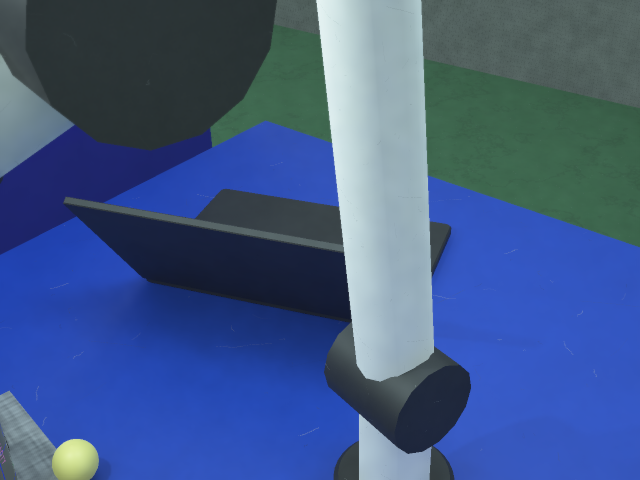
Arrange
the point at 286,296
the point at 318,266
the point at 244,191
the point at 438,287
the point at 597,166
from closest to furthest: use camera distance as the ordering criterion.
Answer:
the point at 318,266 → the point at 286,296 → the point at 438,287 → the point at 244,191 → the point at 597,166

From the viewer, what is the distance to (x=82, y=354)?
0.91 meters

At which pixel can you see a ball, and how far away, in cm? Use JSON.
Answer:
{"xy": [75, 460], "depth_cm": 74.1}

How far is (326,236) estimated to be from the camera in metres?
1.08

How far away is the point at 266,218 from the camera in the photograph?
43.96 inches

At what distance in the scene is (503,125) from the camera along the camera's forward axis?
3228mm

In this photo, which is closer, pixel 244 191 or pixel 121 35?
pixel 121 35

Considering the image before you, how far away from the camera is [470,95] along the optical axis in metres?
3.47

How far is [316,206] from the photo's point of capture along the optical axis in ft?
3.74

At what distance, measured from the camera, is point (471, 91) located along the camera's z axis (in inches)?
137.98

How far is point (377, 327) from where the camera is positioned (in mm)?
595

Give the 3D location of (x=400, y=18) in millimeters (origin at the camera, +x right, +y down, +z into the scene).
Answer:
(44, -120, 467)

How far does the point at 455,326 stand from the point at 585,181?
206.9 cm

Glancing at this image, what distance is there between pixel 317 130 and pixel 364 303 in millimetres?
2683

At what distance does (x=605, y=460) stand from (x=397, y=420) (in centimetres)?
26.6

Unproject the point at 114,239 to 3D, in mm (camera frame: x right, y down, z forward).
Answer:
(-216, -1, 907)

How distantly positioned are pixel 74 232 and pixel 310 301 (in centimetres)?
37.8

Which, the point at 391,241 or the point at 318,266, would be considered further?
the point at 318,266
